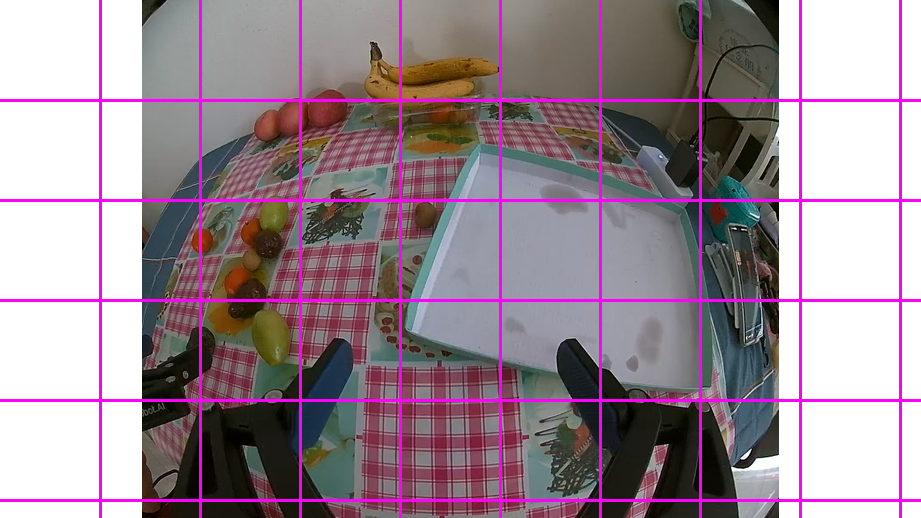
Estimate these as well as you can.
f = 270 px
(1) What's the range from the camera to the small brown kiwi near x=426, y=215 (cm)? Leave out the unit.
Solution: 25.7
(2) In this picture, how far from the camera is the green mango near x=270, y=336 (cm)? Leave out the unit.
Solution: 17.3
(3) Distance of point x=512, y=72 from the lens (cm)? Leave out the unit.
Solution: 42.0
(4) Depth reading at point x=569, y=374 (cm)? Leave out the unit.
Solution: 9.2
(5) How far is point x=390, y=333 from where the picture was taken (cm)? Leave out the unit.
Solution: 20.9
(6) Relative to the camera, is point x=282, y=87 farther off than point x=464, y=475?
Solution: Yes.
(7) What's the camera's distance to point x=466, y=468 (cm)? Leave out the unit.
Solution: 14.8
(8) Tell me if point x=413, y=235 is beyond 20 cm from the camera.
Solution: Yes.
